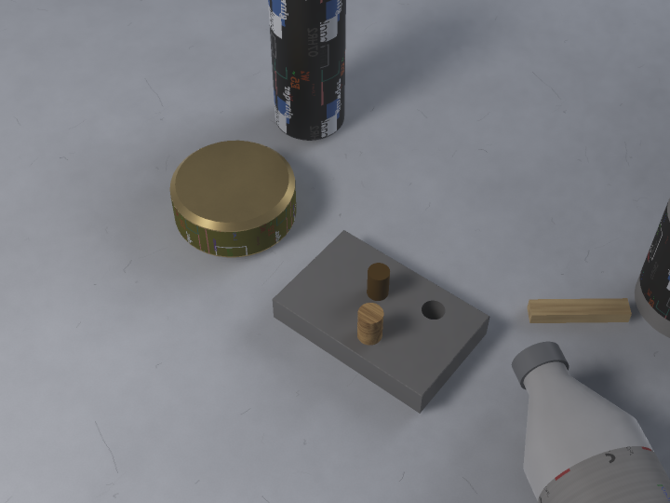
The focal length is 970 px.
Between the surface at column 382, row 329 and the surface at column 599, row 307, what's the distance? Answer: Approx. 6 inches
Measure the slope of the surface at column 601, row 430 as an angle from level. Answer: Approx. 0°
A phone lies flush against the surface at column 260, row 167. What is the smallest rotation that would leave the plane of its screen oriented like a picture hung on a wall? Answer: Approx. 90°
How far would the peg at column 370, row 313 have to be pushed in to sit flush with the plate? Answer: Approx. 1 inch
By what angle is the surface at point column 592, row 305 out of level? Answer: Approx. 0°
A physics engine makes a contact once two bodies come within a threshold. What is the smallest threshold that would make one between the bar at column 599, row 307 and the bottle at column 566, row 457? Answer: Approx. 2 inches
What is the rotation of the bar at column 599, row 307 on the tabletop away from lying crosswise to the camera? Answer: Approx. 1°
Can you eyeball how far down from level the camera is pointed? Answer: Approx. 50°
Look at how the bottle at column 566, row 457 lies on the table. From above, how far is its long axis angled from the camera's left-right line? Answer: Approx. 74°
